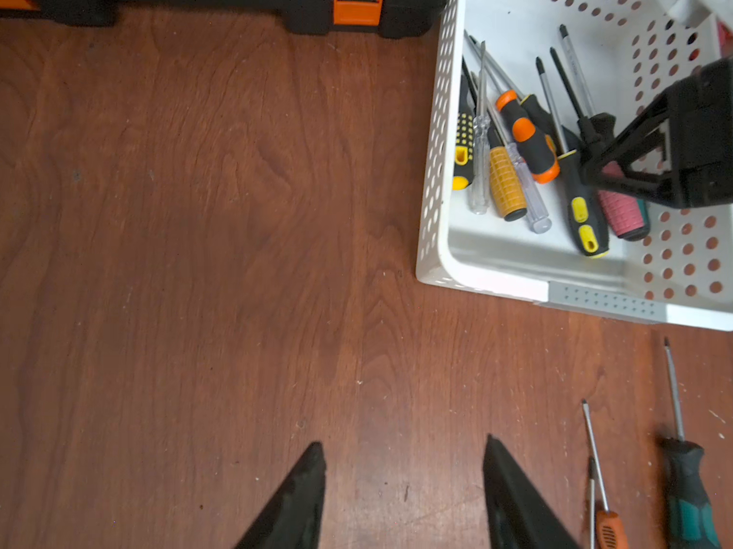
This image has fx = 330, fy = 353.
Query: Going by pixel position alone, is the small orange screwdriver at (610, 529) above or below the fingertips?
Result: below
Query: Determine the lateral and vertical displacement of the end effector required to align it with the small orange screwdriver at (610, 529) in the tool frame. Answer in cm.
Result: 14.6 cm to the right and 17.5 cm down
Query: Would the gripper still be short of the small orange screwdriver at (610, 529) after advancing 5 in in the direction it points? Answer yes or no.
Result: no
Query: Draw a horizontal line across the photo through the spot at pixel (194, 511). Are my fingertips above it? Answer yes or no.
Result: yes
